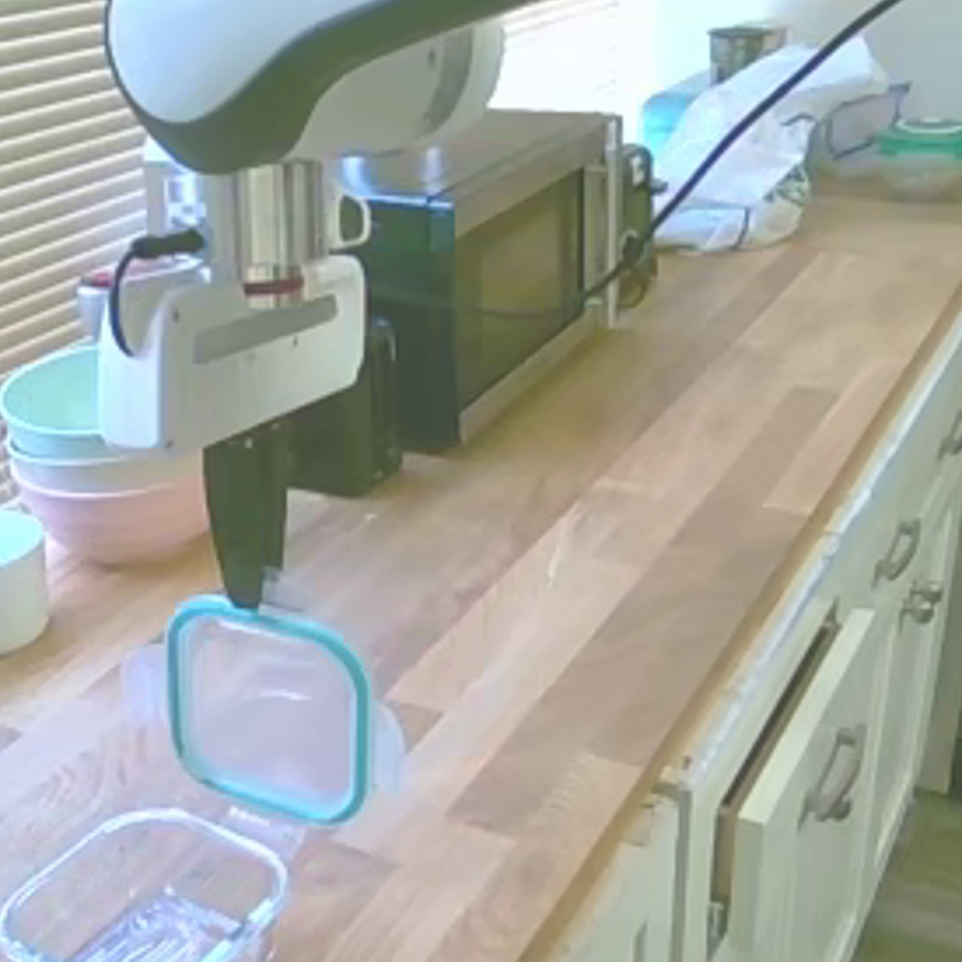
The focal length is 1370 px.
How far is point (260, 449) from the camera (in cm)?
69.4
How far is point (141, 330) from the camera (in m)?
0.595
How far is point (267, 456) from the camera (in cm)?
70.1
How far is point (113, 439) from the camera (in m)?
0.614
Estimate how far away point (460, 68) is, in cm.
56.3
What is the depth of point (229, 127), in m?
0.500
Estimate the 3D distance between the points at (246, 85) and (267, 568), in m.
0.290
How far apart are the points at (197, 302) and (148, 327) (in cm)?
3.1
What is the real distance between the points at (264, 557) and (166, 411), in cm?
13.1
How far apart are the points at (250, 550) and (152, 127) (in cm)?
24.9
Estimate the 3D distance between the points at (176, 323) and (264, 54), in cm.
15.2
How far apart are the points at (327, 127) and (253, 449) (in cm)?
20.2
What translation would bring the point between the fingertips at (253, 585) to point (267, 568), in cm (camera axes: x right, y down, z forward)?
0.8, -0.9, -1.0
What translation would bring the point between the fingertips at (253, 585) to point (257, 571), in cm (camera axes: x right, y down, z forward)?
0.3, -0.8, -1.7
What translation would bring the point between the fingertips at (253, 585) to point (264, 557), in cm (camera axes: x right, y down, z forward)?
0.7, -1.5, -1.4
